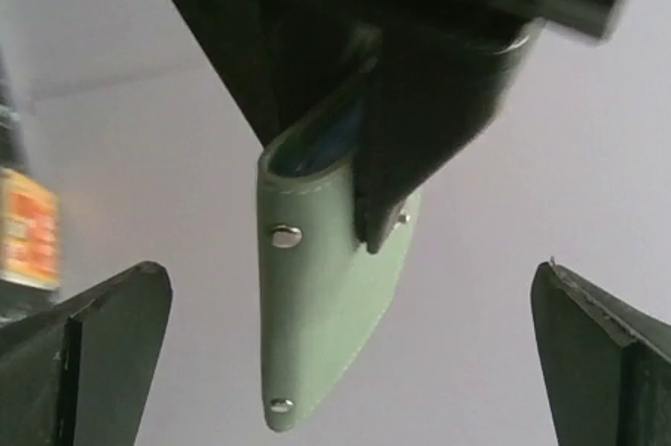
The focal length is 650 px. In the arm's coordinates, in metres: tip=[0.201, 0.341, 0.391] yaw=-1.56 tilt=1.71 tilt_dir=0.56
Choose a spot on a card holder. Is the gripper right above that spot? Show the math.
Card holder: pixel (326, 281)
Spot straight below the gripper: (311, 283)
Gap right in the image ≈ 0.003 m
Gap up in the image ≈ 0.006 m
Image right, in the arm's axes = (cos(yaw), sin(yaw)) = (cos(-1.56), sin(-1.56)) = (0.011, -1.000)
Image up, in the arm's axes = (-sin(yaw), cos(yaw)) = (1.000, 0.011)
Move = gap right · image right + gap up · image up = 0.003 · (0.011, -1.000) + 0.006 · (1.000, 0.011) = (0.006, -0.003) m
Goal = tip + move = (0.201, 0.341) + (0.006, -0.003) = (0.207, 0.338) m
Length of the move = √(0.006² + (-0.003)²) = 0.007 m
Lined up (within 0.02 m)? 0.007 < 0.02, so yes
